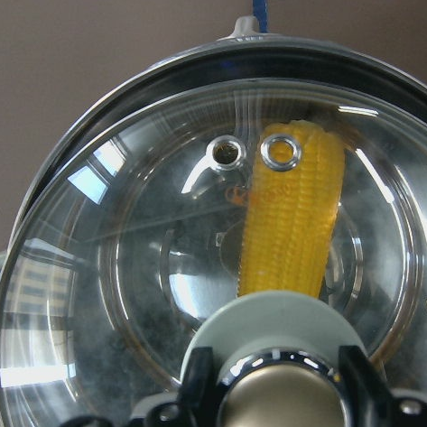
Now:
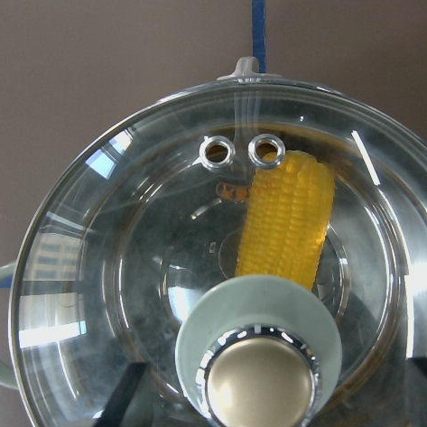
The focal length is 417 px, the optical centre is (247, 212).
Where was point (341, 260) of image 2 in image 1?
[354, 239]
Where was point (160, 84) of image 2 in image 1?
[154, 56]
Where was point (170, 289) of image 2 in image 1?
[171, 276]
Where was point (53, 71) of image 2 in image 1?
[36, 45]
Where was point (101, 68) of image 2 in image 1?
[89, 39]
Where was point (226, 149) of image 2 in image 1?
moved
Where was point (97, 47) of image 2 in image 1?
[84, 17]
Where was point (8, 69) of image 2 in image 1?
out of view
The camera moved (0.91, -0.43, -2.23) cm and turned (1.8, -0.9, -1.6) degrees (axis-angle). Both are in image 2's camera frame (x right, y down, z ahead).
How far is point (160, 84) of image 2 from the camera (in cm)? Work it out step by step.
In image 1: (154, 56)
Lens distortion: small
Corrected for the turn = (154, 56) rotated by (-1.8, 0.9, 1.6) degrees = (166, 69)
Disparity in y = 69 - 84 = -15 px
Pixels from centre = 69 - 212 = -143 px
Depth = (focal length · move down - pixels from centre · move ahead) / disparity = (417 · (-0.43) - (-143) · (-2.23)) / (-15) = (-179.31 - 318.89) / (-15) = -498.2 / (-15) = 33.2 cm
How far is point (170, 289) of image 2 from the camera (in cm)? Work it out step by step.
In image 1: (171, 276)
Lens distortion: small
Corrected for the turn = (171, 276) rotated by (-1.8, 0.9, 1.6) degrees = (175, 287)
Disparity in x = 175 - 170 = 5 px, too small to triangulate
Depth by eye ≈ 28.7 cm
